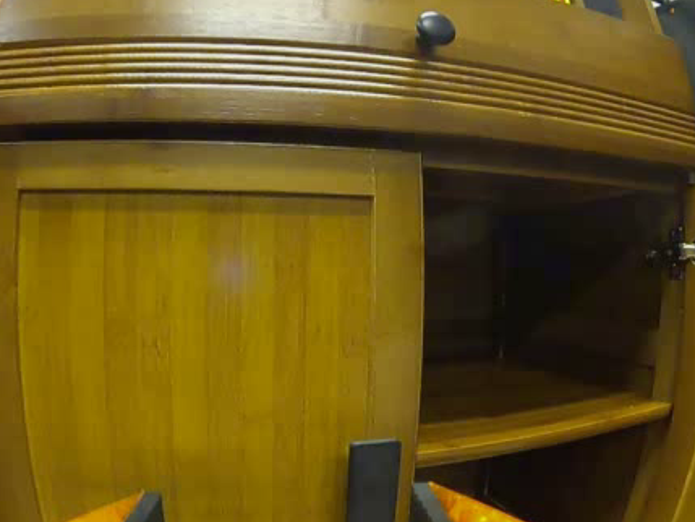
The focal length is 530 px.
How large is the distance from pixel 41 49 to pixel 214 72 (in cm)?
11.0

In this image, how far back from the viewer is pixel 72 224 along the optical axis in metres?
0.263

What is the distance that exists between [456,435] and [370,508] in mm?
106

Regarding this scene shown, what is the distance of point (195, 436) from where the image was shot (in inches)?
11.30

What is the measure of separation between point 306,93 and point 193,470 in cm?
27.0

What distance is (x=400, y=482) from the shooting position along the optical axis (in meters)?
0.316

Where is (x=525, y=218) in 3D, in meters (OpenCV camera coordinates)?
(0.240, -0.064, 0.665)

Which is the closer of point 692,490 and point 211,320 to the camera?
point 211,320

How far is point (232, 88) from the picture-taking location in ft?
0.913

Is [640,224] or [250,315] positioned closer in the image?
[250,315]

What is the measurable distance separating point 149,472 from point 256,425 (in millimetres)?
76

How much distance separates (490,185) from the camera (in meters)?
0.404

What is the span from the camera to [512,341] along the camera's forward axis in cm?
68.3

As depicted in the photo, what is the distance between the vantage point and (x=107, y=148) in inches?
10.40

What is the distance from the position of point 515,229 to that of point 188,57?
1.760 ft

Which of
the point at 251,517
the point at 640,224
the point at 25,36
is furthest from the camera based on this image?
the point at 640,224

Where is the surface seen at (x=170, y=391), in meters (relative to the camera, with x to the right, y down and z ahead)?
(-0.102, 0.088, 0.283)

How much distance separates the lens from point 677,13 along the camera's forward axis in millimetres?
1031

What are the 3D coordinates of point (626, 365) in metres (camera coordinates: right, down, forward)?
(0.290, 0.120, 0.471)

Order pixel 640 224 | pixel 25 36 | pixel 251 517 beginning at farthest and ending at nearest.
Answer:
pixel 640 224, pixel 251 517, pixel 25 36

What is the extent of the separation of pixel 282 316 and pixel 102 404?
12.4cm

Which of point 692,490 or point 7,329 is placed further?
point 692,490

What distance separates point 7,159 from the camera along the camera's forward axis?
0.246 metres
